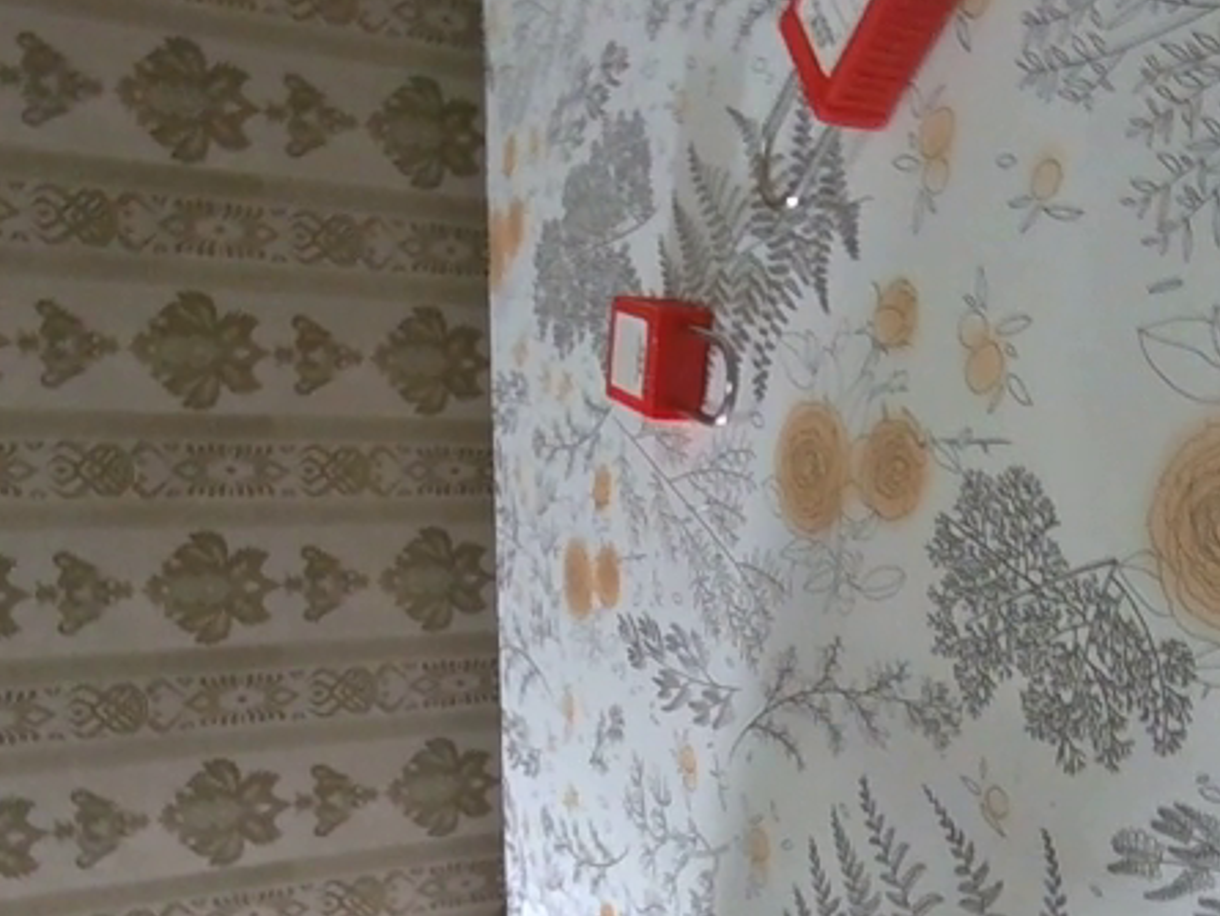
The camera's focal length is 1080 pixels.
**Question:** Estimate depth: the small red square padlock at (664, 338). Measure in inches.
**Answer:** Depth: 14.5 inches.

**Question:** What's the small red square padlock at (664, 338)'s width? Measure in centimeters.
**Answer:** I'd put it at 4.0 centimeters.

